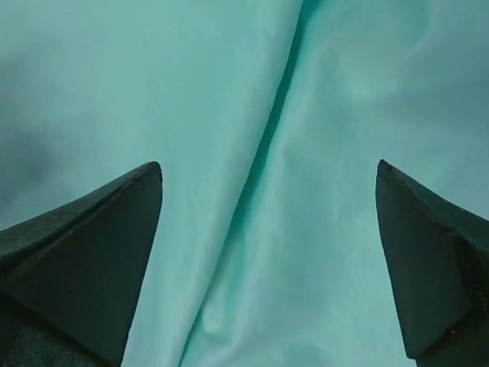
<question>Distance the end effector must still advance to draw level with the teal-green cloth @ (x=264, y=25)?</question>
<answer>The teal-green cloth @ (x=264, y=25) is 11.6 cm ahead.</answer>
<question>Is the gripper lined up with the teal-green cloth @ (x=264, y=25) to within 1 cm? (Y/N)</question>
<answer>N</answer>
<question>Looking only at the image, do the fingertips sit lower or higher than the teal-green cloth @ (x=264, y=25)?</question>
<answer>The fingertips are lower in the image.</answer>
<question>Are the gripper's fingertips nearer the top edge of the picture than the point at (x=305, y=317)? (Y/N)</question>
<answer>Y.</answer>
